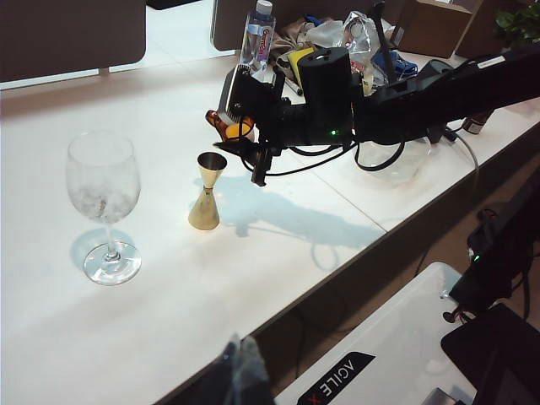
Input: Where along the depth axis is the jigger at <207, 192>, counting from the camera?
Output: 59.8 cm.
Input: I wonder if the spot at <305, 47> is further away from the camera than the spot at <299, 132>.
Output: Yes.
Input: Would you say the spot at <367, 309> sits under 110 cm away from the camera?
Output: No.
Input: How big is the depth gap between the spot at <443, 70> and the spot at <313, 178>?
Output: 12.7 cm.
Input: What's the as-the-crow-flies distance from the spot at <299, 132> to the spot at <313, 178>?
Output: 29.7 cm.
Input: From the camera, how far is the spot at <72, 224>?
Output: 57.9 cm.
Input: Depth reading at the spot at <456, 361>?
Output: 55.3 cm.
